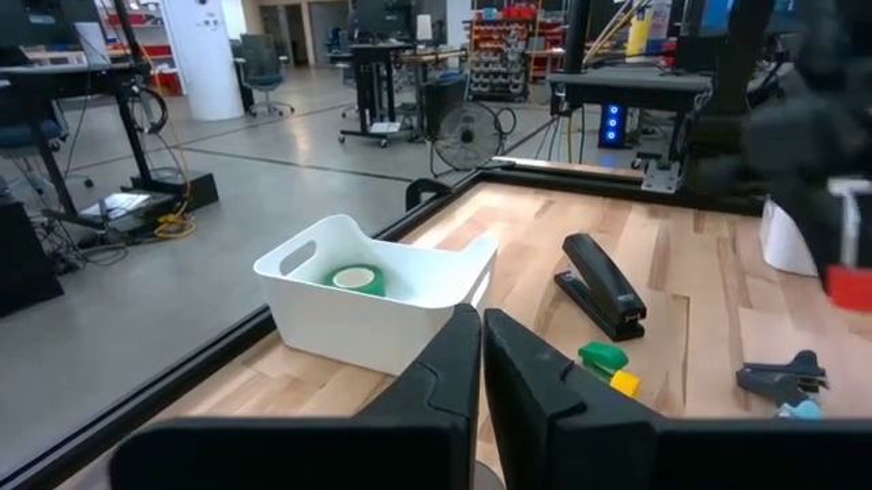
The horizontal offset in the image from the tool tip to the black stapler seen at (598, 283) is 14.2 cm right.
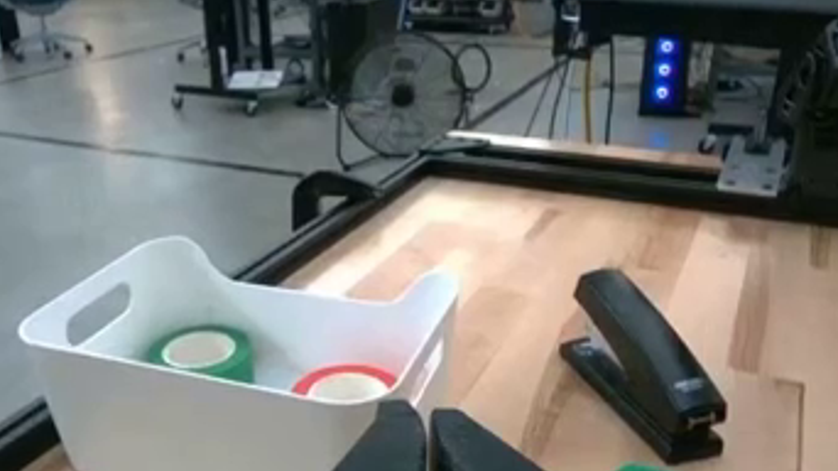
The horizontal offset in the image from the tool tip to the white bin seen at (236, 405) is 6.0 cm left.
